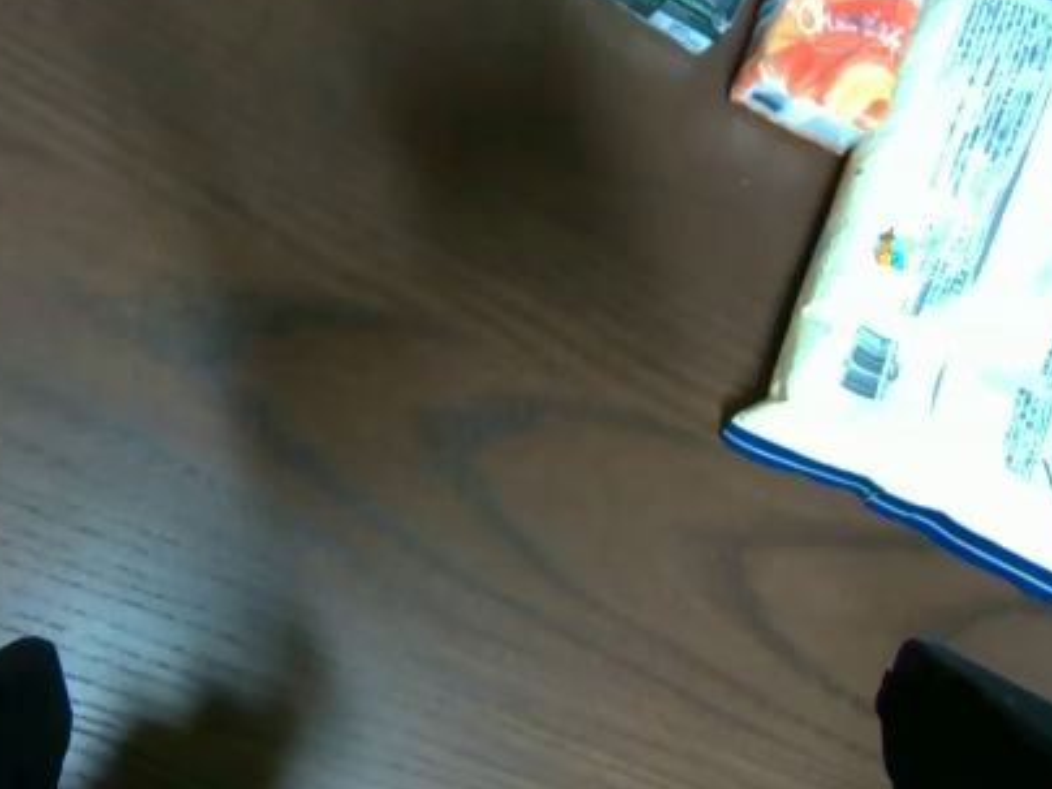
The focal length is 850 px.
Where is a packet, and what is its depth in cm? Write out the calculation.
Position in the image: (844, 1)
Edge pixels: (767, 3), (899, 65)
Span in pixels = √((899 - 767)² + (65 - 3)²) = 146 px
Actual span ≈ 5.3 cm
Distance from the camera = focal length · actual span / span in pixels = 850 · 5.3 / 146 = 30.9 cm
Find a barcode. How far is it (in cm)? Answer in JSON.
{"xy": [868, 368], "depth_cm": 29.5}
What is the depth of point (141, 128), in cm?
26.9
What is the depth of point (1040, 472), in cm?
29.4
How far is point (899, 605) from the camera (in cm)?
33.0
